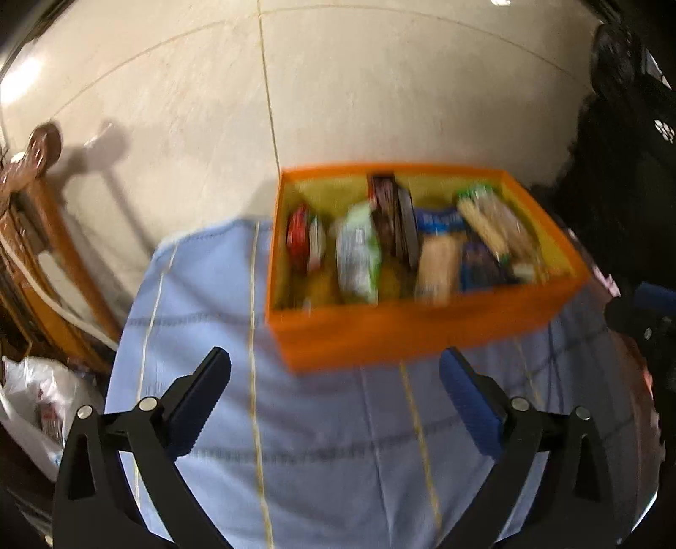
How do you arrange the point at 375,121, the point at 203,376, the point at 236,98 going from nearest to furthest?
the point at 203,376 < the point at 236,98 < the point at 375,121

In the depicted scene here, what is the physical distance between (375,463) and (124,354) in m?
0.33

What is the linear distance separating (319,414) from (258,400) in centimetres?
6.2

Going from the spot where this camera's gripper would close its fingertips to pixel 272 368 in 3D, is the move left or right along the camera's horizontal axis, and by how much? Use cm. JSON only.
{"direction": "left", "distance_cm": 6.5}

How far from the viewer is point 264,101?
0.26m

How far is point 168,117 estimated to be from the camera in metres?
0.25

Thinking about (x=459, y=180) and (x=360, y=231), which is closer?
(x=360, y=231)

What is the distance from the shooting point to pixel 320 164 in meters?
0.34

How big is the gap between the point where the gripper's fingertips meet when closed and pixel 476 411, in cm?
7.8

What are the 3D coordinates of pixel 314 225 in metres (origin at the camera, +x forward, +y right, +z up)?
(0.302, -0.024, 0.063)

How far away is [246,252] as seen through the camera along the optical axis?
0.35 metres

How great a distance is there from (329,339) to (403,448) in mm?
134

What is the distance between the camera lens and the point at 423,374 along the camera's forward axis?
24.5cm

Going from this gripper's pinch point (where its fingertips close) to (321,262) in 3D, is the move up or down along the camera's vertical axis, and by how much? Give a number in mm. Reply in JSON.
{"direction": "up", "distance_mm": 53}

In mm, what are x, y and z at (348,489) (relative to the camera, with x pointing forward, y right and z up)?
(176, 13, -189)

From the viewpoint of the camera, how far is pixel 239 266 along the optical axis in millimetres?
340

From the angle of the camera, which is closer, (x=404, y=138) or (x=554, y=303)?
(x=554, y=303)

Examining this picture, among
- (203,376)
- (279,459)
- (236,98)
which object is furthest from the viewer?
(236,98)

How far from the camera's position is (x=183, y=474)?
0.566 feet

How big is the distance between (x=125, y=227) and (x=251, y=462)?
1.484 feet

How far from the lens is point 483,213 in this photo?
26.1 centimetres

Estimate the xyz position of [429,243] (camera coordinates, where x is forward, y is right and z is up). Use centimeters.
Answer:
(23.8, 9.2, 3.5)

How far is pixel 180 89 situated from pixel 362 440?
0.45 m

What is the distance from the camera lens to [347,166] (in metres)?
0.30

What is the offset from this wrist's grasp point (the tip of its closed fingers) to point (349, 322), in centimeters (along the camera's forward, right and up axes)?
(3.7, 1.0, 0.7)

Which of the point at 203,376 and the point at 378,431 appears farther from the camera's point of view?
the point at 378,431

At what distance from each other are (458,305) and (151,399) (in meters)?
0.18
